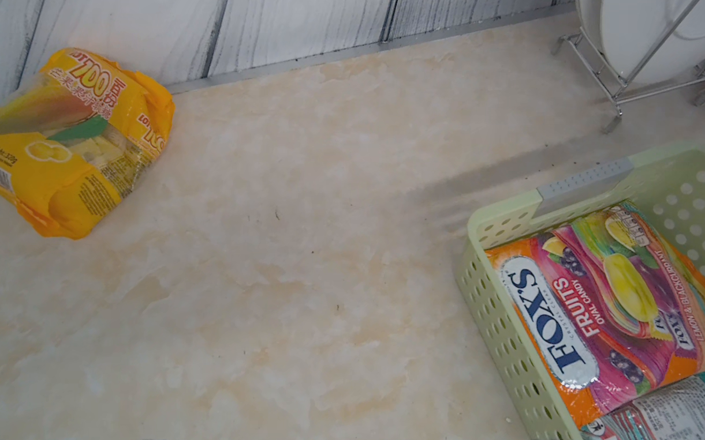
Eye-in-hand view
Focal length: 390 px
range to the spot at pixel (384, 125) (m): 0.428
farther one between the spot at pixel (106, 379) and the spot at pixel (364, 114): spot at pixel (364, 114)
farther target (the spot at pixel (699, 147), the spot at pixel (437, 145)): spot at pixel (437, 145)
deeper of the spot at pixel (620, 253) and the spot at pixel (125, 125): spot at pixel (125, 125)
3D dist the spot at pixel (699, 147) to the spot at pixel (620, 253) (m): 0.098
